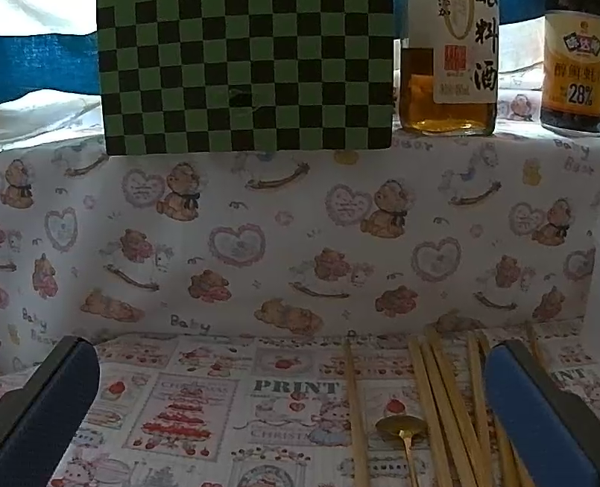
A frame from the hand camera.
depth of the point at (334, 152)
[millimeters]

282

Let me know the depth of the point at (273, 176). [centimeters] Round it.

28

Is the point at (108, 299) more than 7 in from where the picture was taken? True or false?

True.

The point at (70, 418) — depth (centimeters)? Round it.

9

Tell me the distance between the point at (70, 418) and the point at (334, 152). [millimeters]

228

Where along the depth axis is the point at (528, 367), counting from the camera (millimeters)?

87

